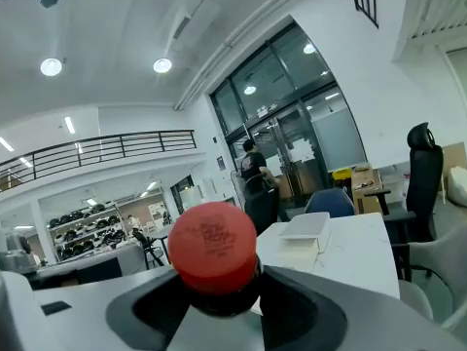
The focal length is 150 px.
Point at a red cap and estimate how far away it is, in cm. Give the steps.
Pixel: (211, 246)
Endpoints: (168, 250), (255, 247)
Apparent span = √((255 - 168)² + (250 - 247)²) = 87 px
Physical span ≈ 4.2 cm
Distance = focal length × physical span / apparent span = 150 × 4.2 / 87 = 7.2 cm
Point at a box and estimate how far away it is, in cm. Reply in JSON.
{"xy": [305, 231], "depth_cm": 59.3}
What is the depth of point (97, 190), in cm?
374.0
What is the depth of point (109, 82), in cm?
306.3
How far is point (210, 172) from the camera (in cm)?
532.0
